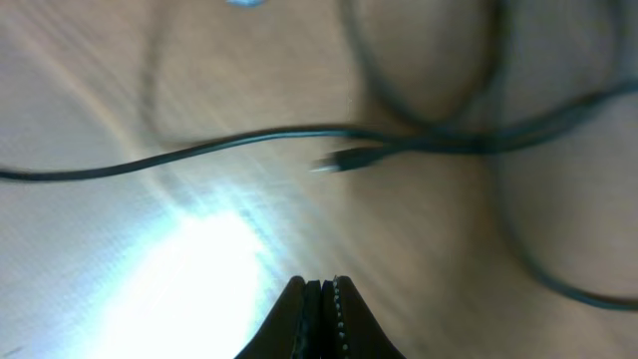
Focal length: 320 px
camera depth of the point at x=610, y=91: 17.7 cm
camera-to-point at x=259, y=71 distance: 16.8 cm
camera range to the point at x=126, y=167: 17.2 cm
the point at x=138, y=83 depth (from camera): 16.7 cm
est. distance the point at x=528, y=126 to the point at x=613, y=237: 8.6 cm
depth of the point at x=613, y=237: 18.8 cm
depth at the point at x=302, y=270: 18.3 cm
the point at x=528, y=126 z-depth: 17.8 cm
